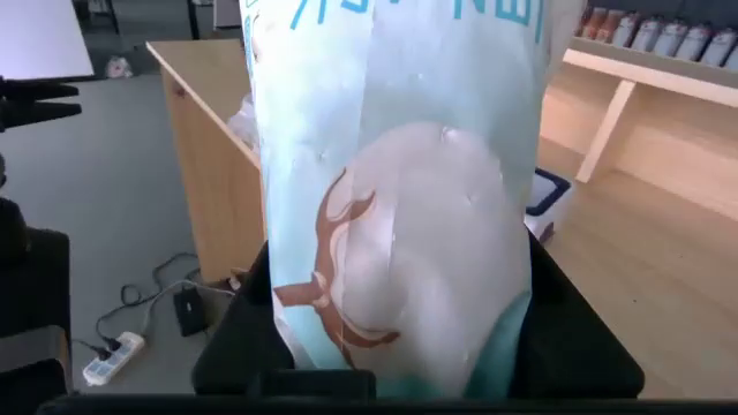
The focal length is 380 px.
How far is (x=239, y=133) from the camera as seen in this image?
468mm

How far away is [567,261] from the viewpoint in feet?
1.547

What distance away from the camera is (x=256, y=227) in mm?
1603
